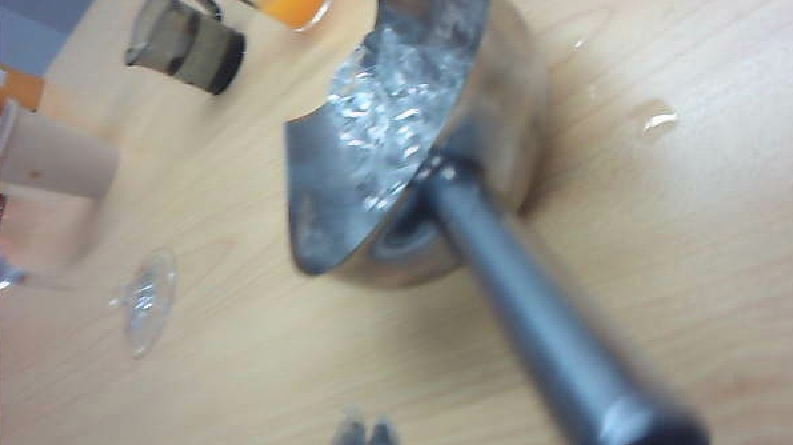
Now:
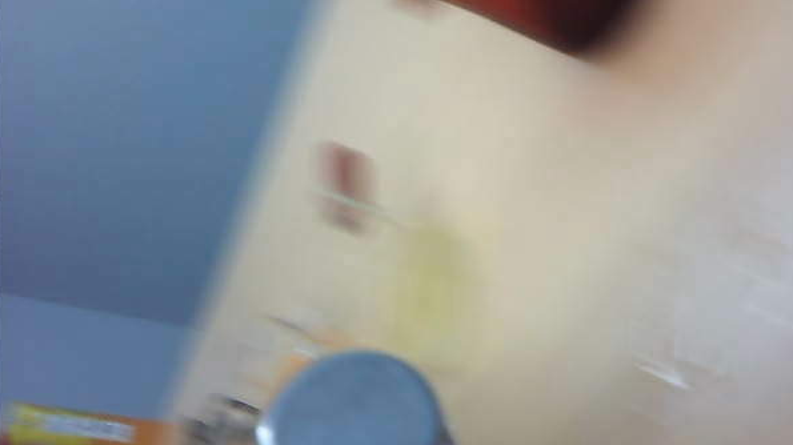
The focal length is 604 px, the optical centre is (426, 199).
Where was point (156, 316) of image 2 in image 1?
[35, 9]
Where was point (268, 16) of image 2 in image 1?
out of view
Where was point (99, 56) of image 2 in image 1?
out of view
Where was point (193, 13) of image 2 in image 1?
out of view
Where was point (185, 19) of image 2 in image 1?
out of view
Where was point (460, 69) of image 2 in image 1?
out of view
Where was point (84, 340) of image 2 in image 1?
out of view
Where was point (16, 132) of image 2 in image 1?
out of view
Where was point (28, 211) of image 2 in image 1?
out of view
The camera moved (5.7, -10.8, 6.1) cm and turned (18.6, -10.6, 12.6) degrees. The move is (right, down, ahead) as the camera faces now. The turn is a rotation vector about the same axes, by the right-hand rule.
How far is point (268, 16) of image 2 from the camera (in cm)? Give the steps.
Same point in image 1: out of view, so can't triangulate
Depth ≈ 160.9 cm
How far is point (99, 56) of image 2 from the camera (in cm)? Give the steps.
Same point in image 1: out of view, so can't triangulate
Depth ≈ 161.2 cm
